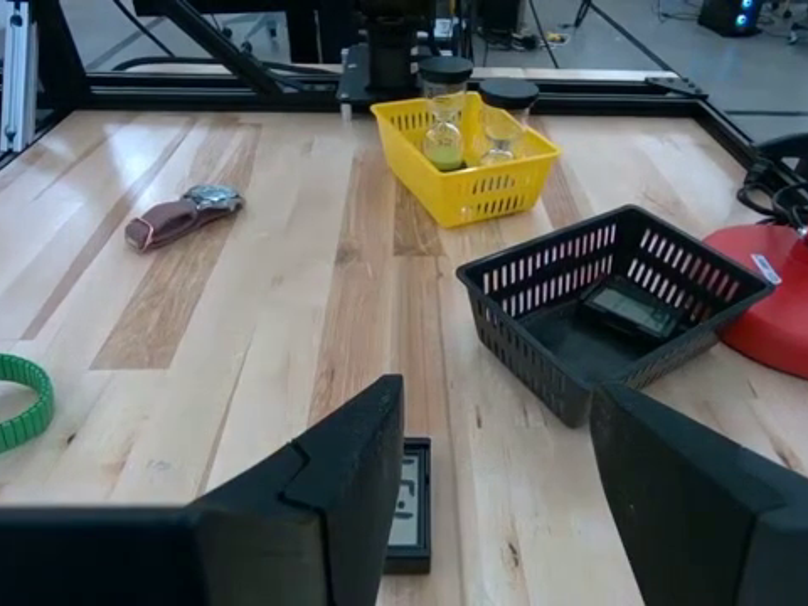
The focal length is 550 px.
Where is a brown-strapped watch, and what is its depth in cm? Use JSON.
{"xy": [207, 202], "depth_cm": 43.4}
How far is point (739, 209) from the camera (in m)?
0.50
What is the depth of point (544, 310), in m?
0.37
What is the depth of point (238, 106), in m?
0.62
